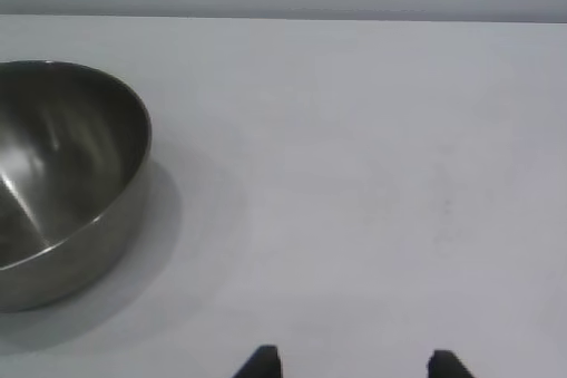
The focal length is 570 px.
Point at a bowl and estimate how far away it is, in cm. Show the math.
Position in the image: (66, 196)
Opposite edges: (76, 64), (76, 293)
Span in pixels = 293 - 64 = 229 px
True span: about 10.5 cm
Depth = focal length * true span / span in pixels = 570 * 10.5 / 229 = 26.1 cm
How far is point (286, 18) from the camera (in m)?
0.44
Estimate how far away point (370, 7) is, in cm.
43.2
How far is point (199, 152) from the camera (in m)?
0.32
